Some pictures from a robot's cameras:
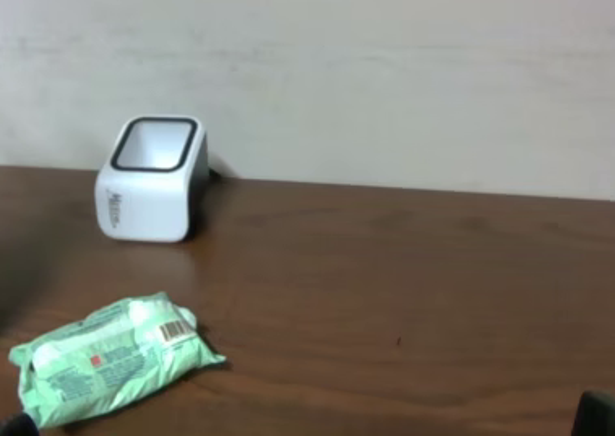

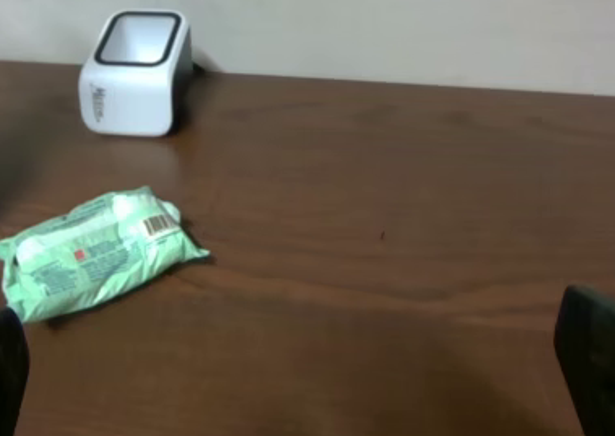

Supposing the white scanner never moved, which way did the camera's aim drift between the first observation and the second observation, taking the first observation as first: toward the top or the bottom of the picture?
the bottom

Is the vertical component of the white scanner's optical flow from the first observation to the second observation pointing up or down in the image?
up

